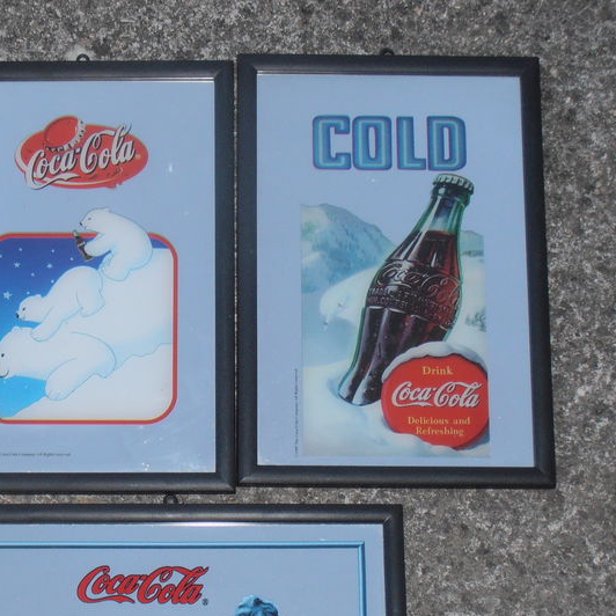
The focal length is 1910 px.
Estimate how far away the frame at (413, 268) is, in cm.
135.1
